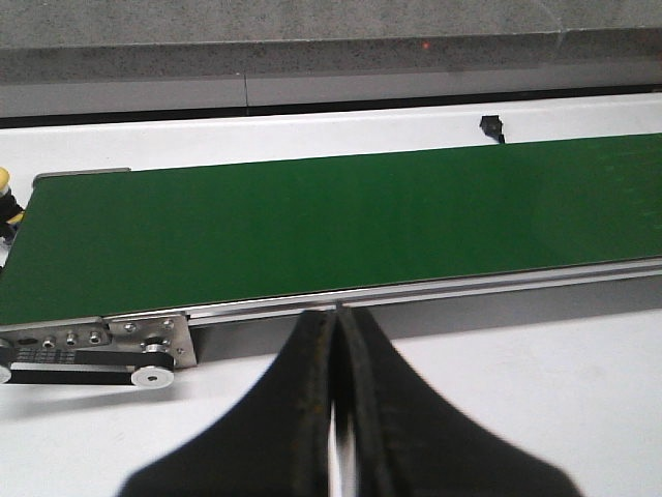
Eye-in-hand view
**Can you tell how far point 490,352 is from the camera?
a: 23.7 cm
b: 40.2 cm**
b

**distance from camera to point 334,281?
a: 36.0 cm
b: 21.1 cm
c: 61.4 cm**
a

**I want to know how far point 147,276 is from the camera.
a: 25.5 cm
b: 71.0 cm
c: 50.5 cm
d: 35.9 cm**
d

**Please tell me the depth of point 399,180 as seen from the camera.
a: 43.9 cm
b: 23.3 cm**
a

**Estimate the distance between the camera and point 513,469.
a: 9.6 cm
b: 6.0 cm**
b

**Give me the range from the camera to point 35,74.
a: 39.3 cm
b: 55.1 cm**
b

